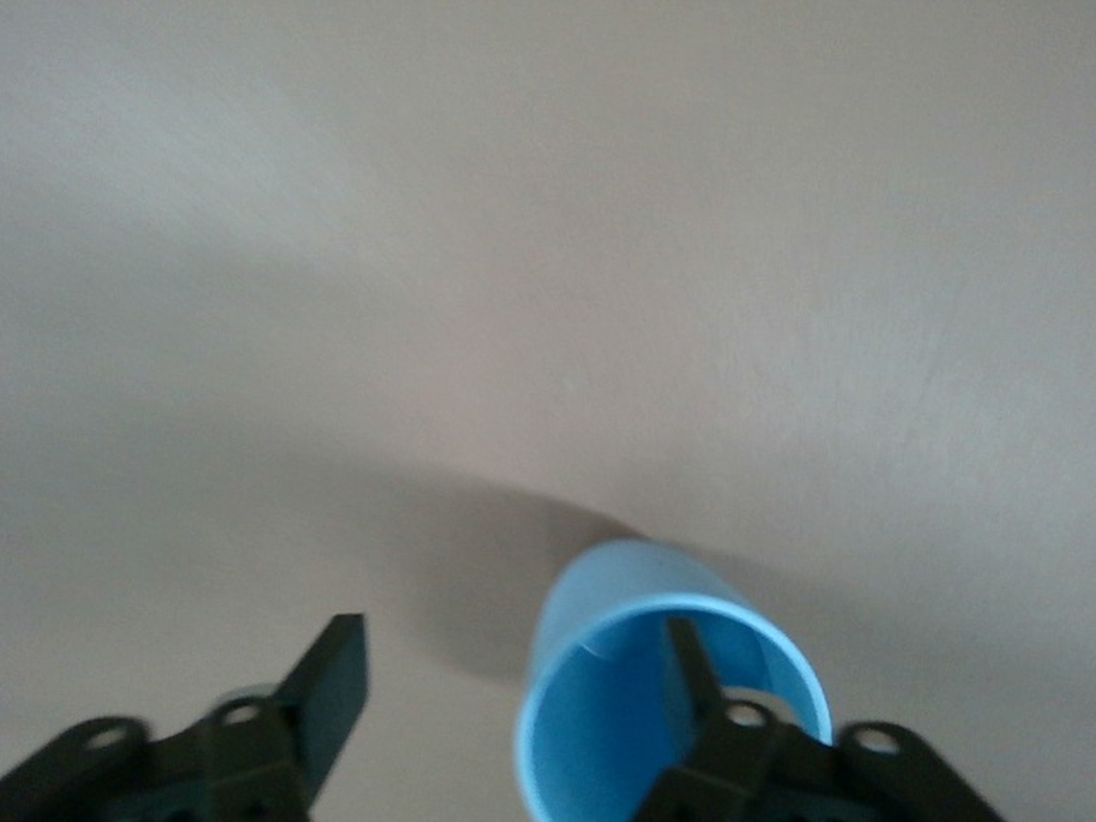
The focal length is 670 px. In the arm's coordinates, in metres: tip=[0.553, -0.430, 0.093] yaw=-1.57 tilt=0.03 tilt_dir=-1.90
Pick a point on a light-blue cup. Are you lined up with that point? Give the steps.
Light-blue cup: pixel (591, 740)
Spot straight below the gripper: (520, 563)
Offset right in the picture ≈ 0.022 m
Offset up in the picture ≈ -0.038 m
Picture right, in the arm's axes = (cos(yaw), sin(yaw)) = (cos(-1.57), sin(-1.57)) = (0.001, -1.000)
Picture up, in the arm's axes = (-sin(yaw), cos(yaw)) = (1.000, 0.001)
Move = offset right × picture right + offset up × picture up = 0.022 × (0.001, -1.000) + (-0.038) × (1.000, 0.001) = (-0.038, -0.022) m
Target = tip + move = (0.553, -0.430) + (-0.038, -0.022) = (0.515, -0.452) m
Length of the move = √((-0.038)² + (-0.022)²) = 0.044 m
Lined up (within 0.02 m)? 0.044 ≥ 0.02, so no
